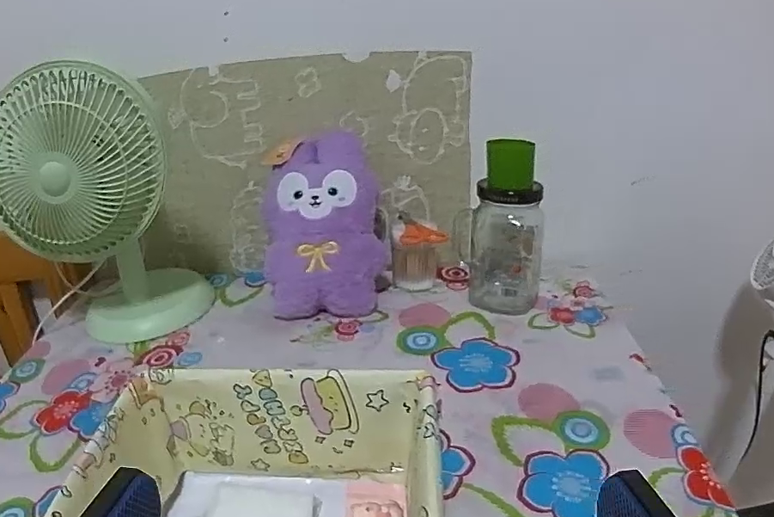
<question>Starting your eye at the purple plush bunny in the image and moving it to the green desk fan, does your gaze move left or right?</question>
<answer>left</answer>
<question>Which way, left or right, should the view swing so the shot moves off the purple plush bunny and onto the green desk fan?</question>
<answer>left</answer>
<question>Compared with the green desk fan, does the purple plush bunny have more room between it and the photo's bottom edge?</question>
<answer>no</answer>
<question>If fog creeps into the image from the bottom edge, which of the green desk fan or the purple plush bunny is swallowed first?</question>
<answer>the purple plush bunny</answer>
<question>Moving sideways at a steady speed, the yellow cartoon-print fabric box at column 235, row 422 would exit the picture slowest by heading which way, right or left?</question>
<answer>right</answer>
